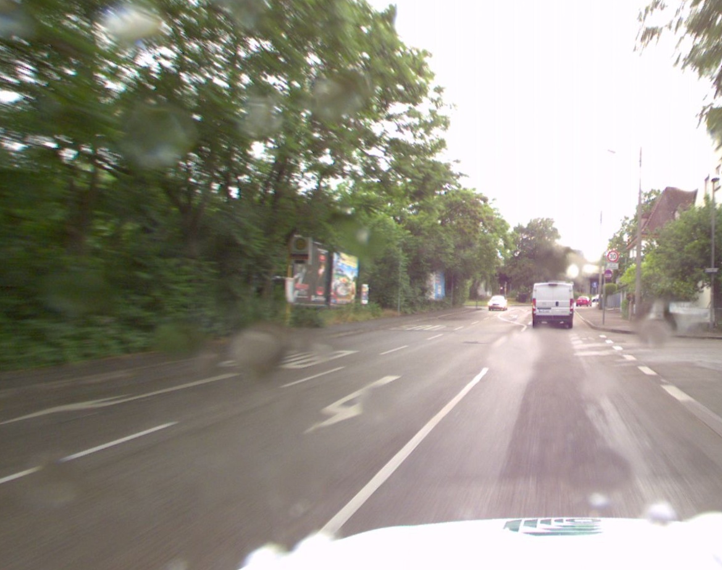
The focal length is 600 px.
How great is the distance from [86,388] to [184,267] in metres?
5.19

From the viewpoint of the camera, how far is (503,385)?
33.8 ft

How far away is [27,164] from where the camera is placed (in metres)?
14.1

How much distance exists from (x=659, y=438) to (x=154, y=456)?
16.7 feet

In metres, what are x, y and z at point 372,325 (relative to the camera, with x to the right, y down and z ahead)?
(0.79, 1.85, 28.75)

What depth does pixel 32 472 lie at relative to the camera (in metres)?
6.23

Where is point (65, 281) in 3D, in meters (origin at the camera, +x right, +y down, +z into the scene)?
(-5.38, -0.06, 13.98)

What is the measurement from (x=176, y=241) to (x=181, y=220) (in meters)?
0.73

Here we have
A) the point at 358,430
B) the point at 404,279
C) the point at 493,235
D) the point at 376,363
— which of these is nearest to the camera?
the point at 358,430

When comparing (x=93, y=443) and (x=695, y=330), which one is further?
(x=695, y=330)

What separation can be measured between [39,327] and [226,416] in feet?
19.7

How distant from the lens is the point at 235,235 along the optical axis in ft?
58.2

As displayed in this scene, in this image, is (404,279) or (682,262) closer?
(682,262)

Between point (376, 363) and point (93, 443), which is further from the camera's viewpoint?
point (376, 363)

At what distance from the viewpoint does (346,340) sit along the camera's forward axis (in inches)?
876

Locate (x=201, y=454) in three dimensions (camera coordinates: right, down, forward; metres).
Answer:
(-1.44, 1.65, 6.63)

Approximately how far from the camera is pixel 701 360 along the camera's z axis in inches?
506

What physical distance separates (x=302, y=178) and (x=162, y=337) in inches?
406

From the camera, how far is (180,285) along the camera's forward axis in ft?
54.5

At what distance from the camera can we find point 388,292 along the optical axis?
3738cm

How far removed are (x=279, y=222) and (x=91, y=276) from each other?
23.2ft

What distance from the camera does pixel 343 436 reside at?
7.07 m

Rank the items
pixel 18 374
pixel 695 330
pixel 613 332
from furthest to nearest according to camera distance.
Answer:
pixel 613 332 → pixel 695 330 → pixel 18 374
